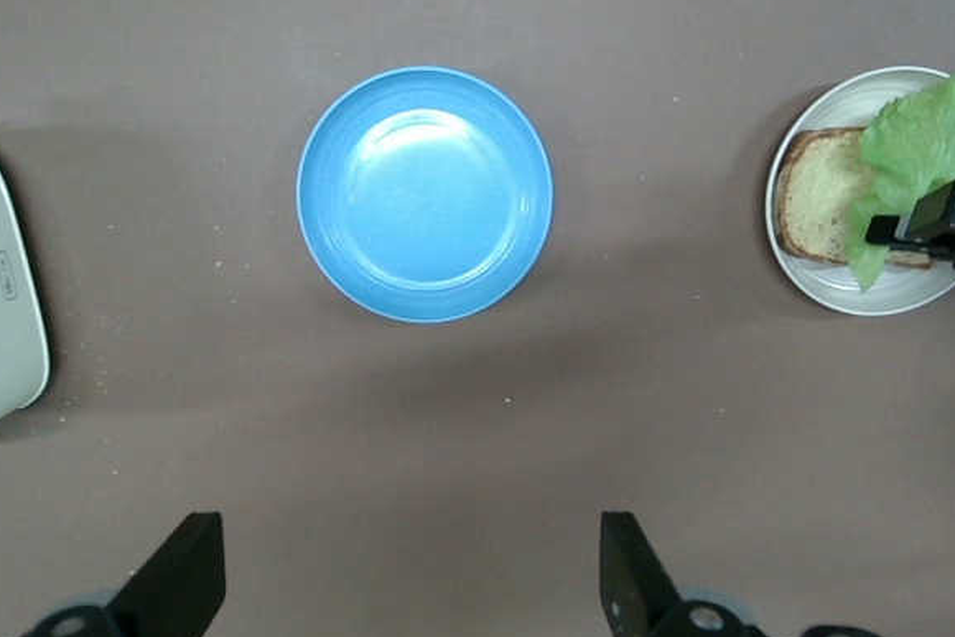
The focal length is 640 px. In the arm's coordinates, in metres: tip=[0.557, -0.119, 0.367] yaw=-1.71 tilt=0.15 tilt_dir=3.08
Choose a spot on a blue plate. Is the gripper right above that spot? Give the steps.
Blue plate: pixel (425, 185)
Spot straight below the gripper: (436, 254)
Error right in the image ≈ -0.008 m
Error up in the image ≈ 0.056 m
Image right, in the arm's axes = (cos(yaw), sin(yaw)) = (cos(-1.71), sin(-1.71)) = (-0.139, -0.990)
Image up, in the arm's axes = (-sin(yaw), cos(yaw)) = (0.990, -0.139)
Move = error right × image right + error up × image up = -0.008 × (-0.139, -0.990) + 0.056 × (0.990, -0.139) = (0.057, 0.000) m
Target = tip + move = (0.557, -0.119) + (0.057, 0.000) = (0.614, -0.119) m
Distance to move = √(0.057² + 0.000²) = 0.057 m
Lined up (within 0.02 m)? 0.057 ≥ 0.02, so no
